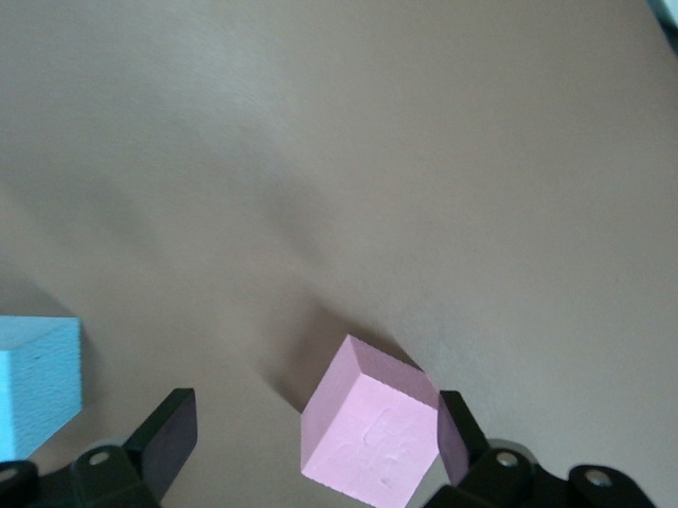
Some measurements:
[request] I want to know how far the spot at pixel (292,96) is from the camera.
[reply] 24.2 cm
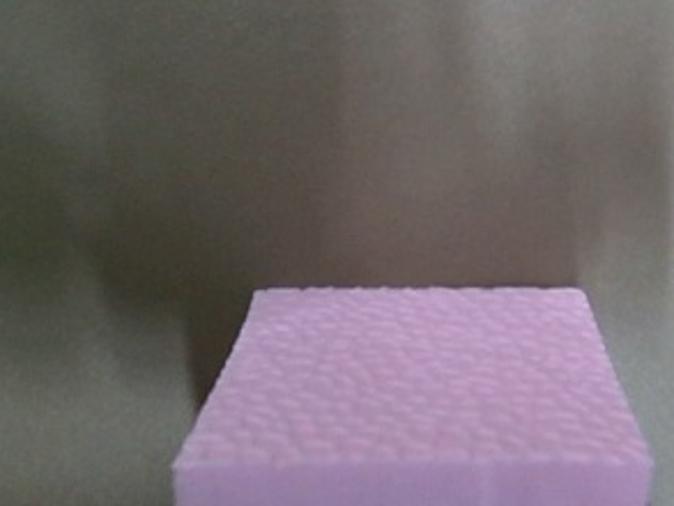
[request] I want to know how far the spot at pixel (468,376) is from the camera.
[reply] 12.8 cm
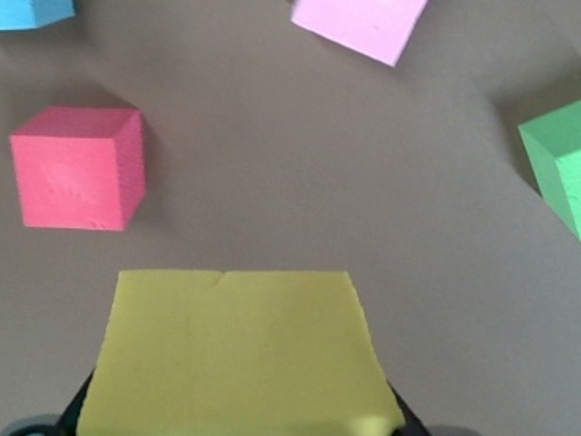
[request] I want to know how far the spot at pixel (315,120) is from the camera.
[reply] 40.1 cm
